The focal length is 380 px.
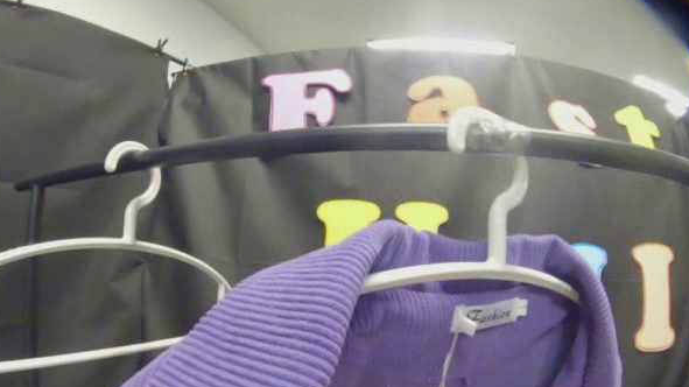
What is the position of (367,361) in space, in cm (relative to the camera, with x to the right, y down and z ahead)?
(1.6, 9.0, 16.6)

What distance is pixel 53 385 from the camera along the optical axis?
0.618 metres

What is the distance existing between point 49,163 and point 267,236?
26.29 inches

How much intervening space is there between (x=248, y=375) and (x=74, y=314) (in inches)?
38.96

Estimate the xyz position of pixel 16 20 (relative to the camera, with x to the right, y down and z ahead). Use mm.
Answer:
(-926, -769, 765)

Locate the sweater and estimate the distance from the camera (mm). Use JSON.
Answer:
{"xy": [268, 366], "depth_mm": 96}

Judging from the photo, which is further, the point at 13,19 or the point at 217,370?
the point at 13,19

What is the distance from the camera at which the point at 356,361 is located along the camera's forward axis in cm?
16.3

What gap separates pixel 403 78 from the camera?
3.791 ft

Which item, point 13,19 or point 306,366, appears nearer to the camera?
point 306,366

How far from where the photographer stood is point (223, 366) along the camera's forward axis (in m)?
0.097

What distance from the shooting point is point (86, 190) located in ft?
2.905

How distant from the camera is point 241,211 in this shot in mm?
1031

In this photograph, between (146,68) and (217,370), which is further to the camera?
(146,68)

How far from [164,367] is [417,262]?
0.415 feet

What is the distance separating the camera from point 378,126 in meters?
0.240

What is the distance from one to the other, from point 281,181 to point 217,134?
1.017 feet

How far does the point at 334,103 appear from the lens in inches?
45.39
